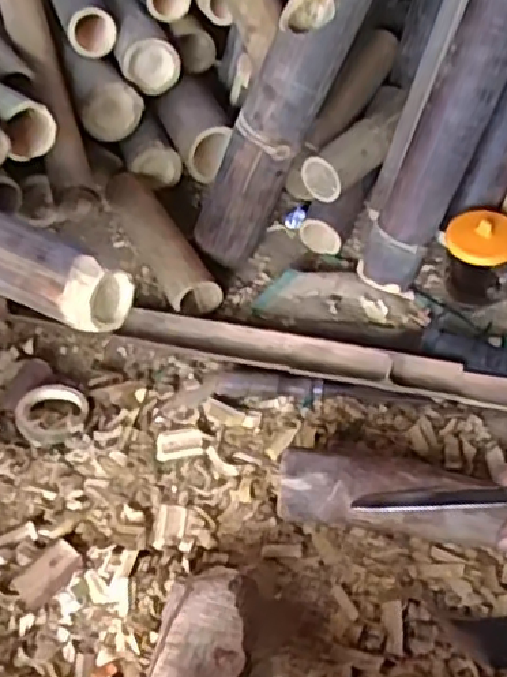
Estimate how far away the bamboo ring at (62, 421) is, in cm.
83.7
